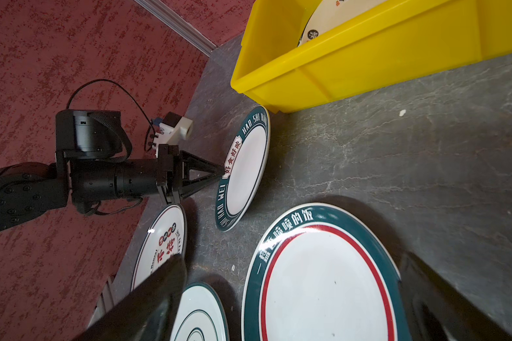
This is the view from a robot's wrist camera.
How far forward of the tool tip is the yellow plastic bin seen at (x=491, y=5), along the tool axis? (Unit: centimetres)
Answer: approximately 11.3 centimetres
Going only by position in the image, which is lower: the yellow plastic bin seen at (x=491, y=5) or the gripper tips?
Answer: the gripper tips
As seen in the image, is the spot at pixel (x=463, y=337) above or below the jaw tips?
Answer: below
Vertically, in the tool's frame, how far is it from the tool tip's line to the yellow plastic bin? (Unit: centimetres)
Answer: 10.1 centimetres up
